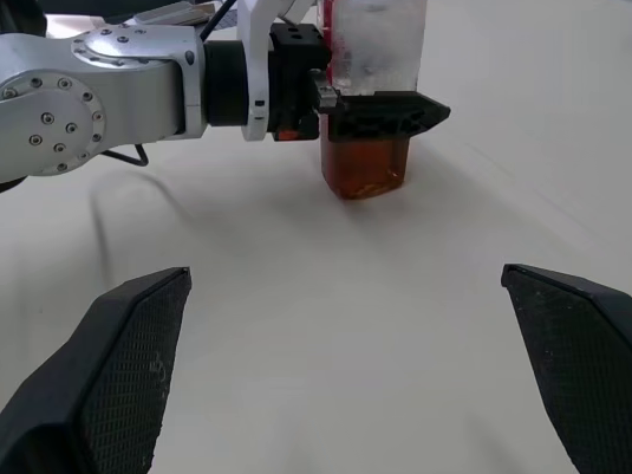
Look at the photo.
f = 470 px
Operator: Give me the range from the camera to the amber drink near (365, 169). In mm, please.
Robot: 299 mm
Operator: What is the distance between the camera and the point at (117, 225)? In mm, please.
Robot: 307 mm
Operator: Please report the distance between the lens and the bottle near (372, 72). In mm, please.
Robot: 262 mm
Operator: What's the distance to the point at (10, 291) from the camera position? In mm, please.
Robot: 268 mm
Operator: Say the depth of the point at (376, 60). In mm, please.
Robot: 258 mm
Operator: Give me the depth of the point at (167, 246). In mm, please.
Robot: 288 mm
